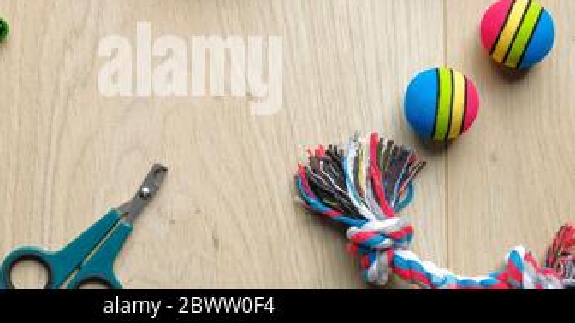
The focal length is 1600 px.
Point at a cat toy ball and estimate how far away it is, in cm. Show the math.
Location: (517, 33)
Edge pixels: (483, 21), (553, 45)
Size in pixels = √((553 − 483)² + (45 − 21)²) = 74 px
Real size ≈ 3.9 cm
Distance from the camera = focal length × real size ÷ size in pixels = 1600 × 3.9 ÷ 74 = 84.3 cm
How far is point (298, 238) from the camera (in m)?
0.868
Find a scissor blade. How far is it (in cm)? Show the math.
Location: (144, 193)
Edge pixels: (125, 221), (163, 166)
Size in pixels = √((163 − 125)² + (221 − 166)²) = 67 px
Real size ≈ 3.6 cm
Distance from the camera = focal length × real size ÷ size in pixels = 1600 × 3.6 ÷ 67 = 86.0 cm
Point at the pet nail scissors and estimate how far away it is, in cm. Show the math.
Location: (89, 246)
Edge pixels: (2, 287), (166, 171)
Size in pixels = √((166 − 2)² + (287 − 171)²) = 201 px
Real size ≈ 10.8 cm
Distance from the camera = focal length × real size ÷ size in pixels = 1600 × 10.8 ÷ 201 = 86.0 cm
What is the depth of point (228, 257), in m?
0.868
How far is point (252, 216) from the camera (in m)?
0.869
